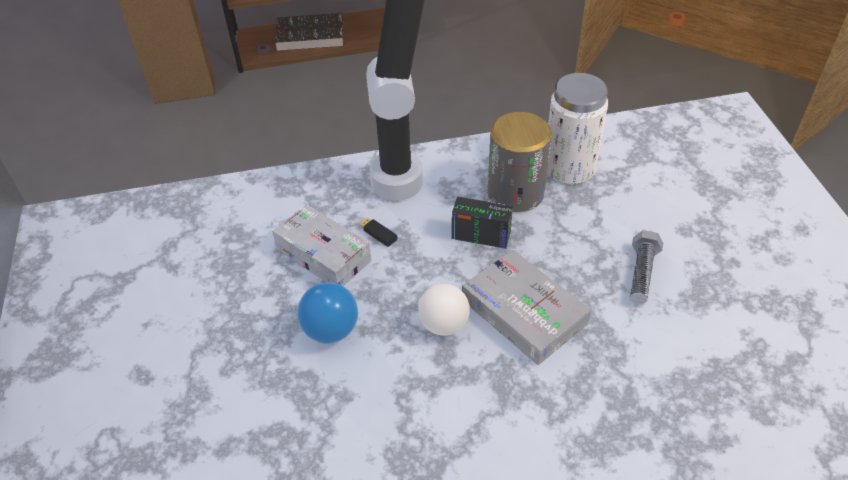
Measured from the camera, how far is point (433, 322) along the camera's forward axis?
0.834 m

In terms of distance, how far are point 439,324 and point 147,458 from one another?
1.068ft

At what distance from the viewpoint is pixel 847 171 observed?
2.235 m

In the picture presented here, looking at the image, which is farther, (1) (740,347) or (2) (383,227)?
(2) (383,227)

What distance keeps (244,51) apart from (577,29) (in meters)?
1.174

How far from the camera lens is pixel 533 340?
82.6cm

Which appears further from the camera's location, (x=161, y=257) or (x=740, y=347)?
(x=161, y=257)

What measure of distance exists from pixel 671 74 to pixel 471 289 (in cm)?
195.0

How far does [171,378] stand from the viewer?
2.754 feet

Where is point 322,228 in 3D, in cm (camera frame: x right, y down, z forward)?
(-12.3, -1.4, 93.5)

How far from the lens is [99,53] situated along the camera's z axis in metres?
2.730

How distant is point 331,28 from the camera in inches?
106.58

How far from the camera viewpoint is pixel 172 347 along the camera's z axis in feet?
2.843

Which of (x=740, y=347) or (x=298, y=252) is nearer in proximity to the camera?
(x=740, y=347)

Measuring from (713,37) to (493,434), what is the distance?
229.7cm

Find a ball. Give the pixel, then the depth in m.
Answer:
[443, 309], 0.828 m

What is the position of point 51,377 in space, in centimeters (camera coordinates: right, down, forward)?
(-40.6, 15.0, 84.4)

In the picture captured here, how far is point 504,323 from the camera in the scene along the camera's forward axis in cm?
84.7
